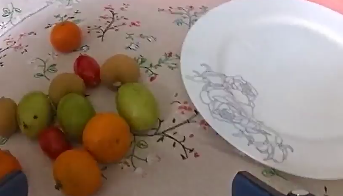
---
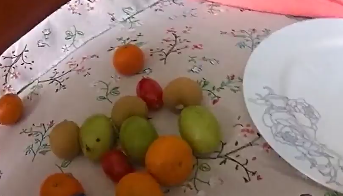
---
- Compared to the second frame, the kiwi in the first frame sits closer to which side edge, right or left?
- left
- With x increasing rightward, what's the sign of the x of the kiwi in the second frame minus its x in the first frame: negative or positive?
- positive
